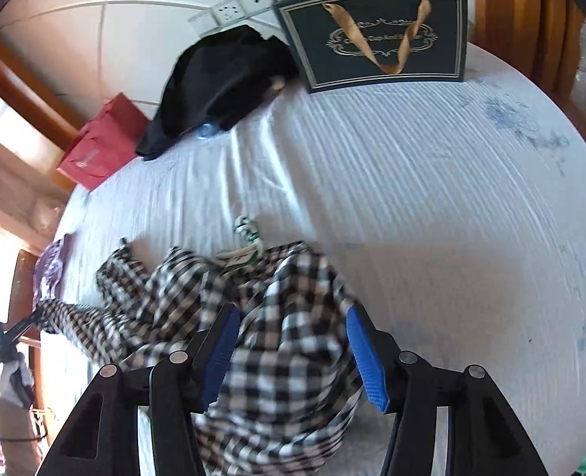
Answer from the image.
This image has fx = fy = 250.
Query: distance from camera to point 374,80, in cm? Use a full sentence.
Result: Measured from the camera, point 374,80 is 28.7 cm away.
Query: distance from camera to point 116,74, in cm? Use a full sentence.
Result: Measured from the camera, point 116,74 is 59.6 cm away.
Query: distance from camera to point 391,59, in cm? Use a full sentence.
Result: Measured from the camera, point 391,59 is 26.7 cm away.
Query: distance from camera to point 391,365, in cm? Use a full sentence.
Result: Measured from the camera, point 391,365 is 7.2 cm away.
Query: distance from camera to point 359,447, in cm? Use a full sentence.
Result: Measured from the camera, point 359,447 is 16.3 cm away.
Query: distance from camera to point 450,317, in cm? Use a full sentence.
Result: Measured from the camera, point 450,317 is 17.8 cm away.
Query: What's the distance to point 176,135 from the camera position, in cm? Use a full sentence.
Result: The distance between the lens and point 176,135 is 38.8 cm.
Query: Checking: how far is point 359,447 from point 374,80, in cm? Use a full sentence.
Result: From point 359,447 to point 374,80 it is 43.7 cm.
